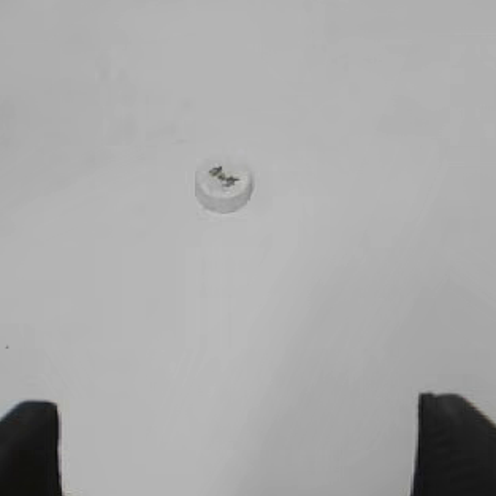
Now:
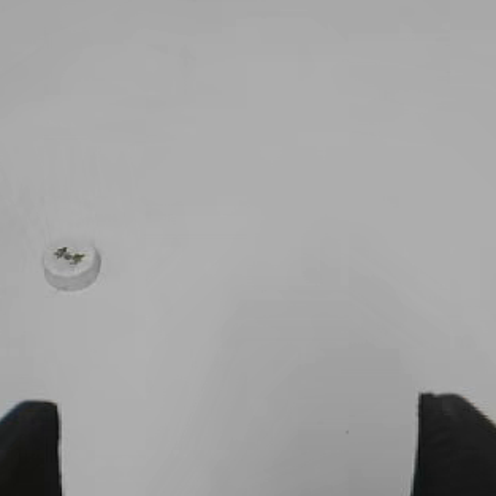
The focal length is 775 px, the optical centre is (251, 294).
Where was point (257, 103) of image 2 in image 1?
[450, 49]
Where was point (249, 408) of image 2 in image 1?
[374, 376]
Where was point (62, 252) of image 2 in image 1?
[217, 172]
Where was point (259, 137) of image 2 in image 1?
[444, 86]
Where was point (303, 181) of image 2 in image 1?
[483, 145]
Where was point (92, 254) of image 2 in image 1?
[246, 179]
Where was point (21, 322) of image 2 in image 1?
[163, 235]
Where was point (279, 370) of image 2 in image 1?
[414, 344]
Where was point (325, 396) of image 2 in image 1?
[457, 384]
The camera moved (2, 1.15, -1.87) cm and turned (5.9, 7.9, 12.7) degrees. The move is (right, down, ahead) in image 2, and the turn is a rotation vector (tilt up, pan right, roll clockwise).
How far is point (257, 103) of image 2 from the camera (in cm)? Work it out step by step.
In image 1: (450, 49)
Lens distortion: small
With the camera's turn undone = (450, 49) rotated by (-5.9, -7.9, -12.7) degrees = (289, 114)
Shift in x = 289 - 257 = 32 px
Pixels from centre = 289 - 251 = 38 px
Depth = (focal length · move right - pixels from centre · move ahead) / shift = (775 · 2 - 38 · (-1.87)) / 32 = (1550 - (-71.06)) / 32 = 1621.06 / 32 = 50.7 cm
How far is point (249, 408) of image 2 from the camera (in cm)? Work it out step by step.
In image 1: (374, 376)
Lens distortion: small
With the camera's turn undone = (374, 376) rotated by (-5.9, -7.9, -12.7) degrees = (292, 438)
Shift in x = 292 - 249 = 43 px
Pixels from centre = 292 - 251 = 41 px
Depth = (focal length · move right - pixels from centre · move ahead) / shift = (775 · 2 - 41 · (-1.87)) / 43 = (1550 - (-76.67)) / 43 = 1626.67 / 43 = 37.8 cm
